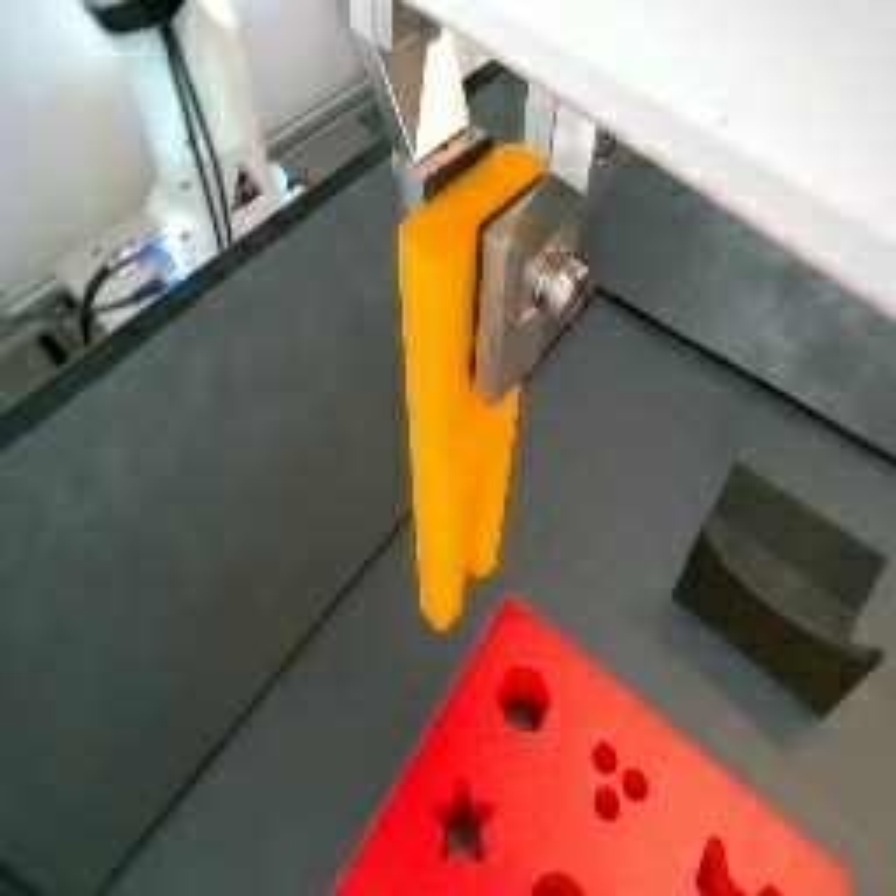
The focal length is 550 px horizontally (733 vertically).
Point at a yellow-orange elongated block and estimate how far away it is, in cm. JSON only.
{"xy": [463, 449], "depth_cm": 17.2}
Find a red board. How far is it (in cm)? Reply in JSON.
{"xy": [540, 771], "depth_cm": 34.2}
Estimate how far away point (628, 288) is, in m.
0.624
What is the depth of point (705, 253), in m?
0.585
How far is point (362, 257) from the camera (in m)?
0.480
